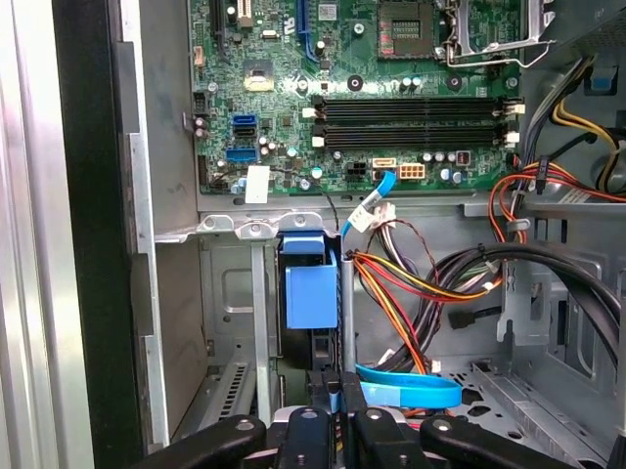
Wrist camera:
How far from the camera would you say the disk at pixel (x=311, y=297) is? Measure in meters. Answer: Roughly 0.158 meters from the viewpoint.
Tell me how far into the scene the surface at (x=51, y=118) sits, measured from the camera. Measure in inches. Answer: About 11.8 inches from the camera.
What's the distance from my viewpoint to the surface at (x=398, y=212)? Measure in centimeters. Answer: The depth is 30.6 centimeters.
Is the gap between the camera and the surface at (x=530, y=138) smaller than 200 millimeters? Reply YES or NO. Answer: NO
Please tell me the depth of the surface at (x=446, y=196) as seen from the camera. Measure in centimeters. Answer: Its depth is about 30.6 centimeters.
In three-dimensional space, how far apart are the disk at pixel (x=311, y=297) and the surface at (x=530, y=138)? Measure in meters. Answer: About 0.231 meters, straight-line.
